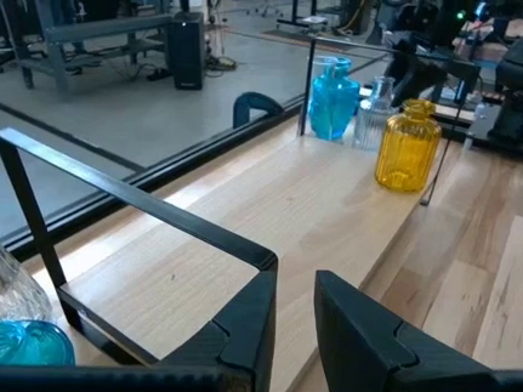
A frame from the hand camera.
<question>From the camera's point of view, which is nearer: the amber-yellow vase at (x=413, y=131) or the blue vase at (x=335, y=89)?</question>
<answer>The amber-yellow vase.</answer>
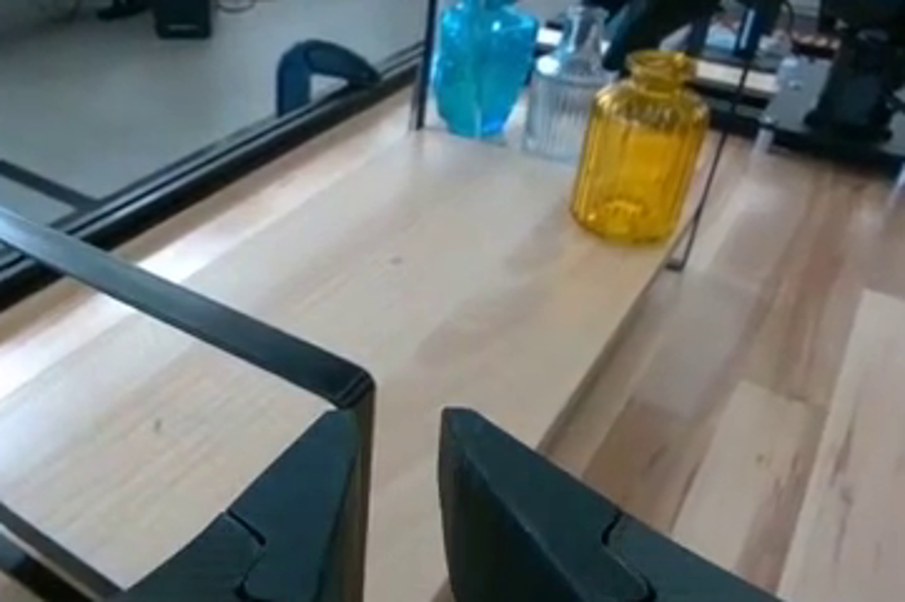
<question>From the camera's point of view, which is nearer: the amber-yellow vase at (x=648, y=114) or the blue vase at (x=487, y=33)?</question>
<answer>The amber-yellow vase.</answer>
